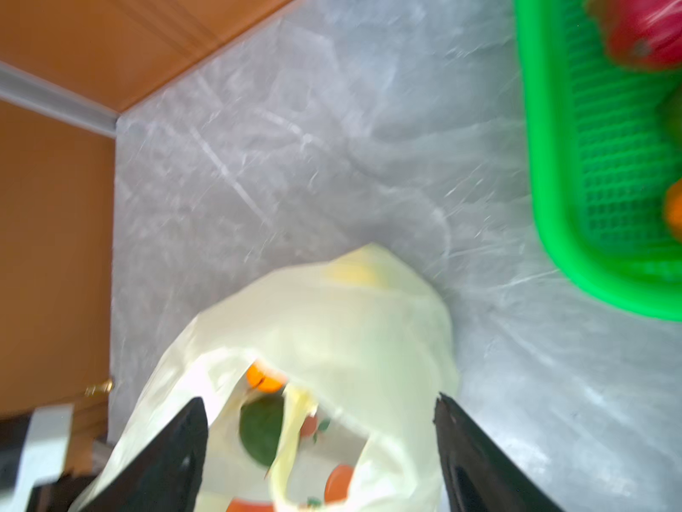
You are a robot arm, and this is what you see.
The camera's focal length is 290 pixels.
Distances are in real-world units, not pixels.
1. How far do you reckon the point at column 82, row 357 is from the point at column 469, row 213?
Approximately 81.5 centimeters.
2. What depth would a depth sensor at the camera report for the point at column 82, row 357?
Approximately 61.5 centimeters.
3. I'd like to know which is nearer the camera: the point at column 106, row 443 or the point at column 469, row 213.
The point at column 469, row 213.
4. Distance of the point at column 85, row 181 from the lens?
Approximately 64.7 centimeters.
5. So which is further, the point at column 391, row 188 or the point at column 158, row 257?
The point at column 158, row 257.
